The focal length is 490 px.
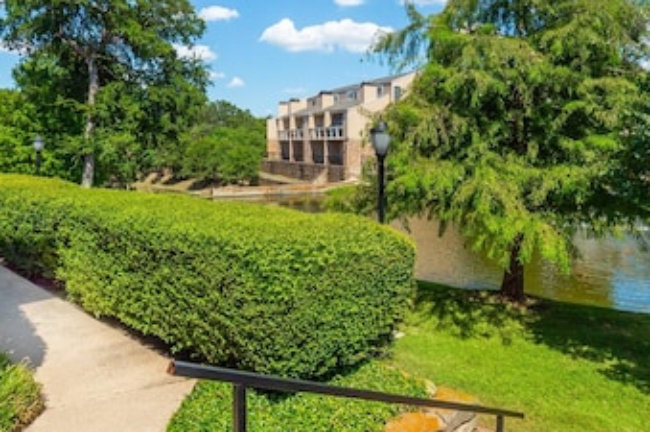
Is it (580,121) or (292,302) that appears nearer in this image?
(292,302)

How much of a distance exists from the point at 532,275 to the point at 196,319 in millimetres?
13242

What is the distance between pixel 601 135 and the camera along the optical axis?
7.53 meters

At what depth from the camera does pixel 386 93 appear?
42141mm

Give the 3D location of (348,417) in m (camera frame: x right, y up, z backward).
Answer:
(0.20, -1.55, -4.06)

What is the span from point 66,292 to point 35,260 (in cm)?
163

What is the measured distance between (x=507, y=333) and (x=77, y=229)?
22.8 feet

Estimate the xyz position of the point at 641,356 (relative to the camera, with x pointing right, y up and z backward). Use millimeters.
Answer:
(4986, -2162, -7679)

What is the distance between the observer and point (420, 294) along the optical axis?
10.5m

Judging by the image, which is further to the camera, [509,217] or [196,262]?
[509,217]

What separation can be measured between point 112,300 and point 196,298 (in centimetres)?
179

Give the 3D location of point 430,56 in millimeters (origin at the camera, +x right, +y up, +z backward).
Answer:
(1882, 2835, -8327)

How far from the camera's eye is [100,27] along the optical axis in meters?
19.7

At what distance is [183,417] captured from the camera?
159 inches

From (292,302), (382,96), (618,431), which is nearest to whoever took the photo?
(292,302)

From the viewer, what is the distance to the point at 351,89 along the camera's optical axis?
4789 cm

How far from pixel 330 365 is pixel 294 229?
1.31 metres

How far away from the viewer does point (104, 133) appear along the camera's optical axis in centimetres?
1970

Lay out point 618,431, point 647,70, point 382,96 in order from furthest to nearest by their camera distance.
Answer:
point 382,96
point 647,70
point 618,431

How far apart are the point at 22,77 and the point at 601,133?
66.7ft

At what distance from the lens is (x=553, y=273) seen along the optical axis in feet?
51.5

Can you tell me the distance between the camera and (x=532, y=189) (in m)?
7.61

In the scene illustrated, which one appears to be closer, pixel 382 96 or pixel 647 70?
pixel 647 70
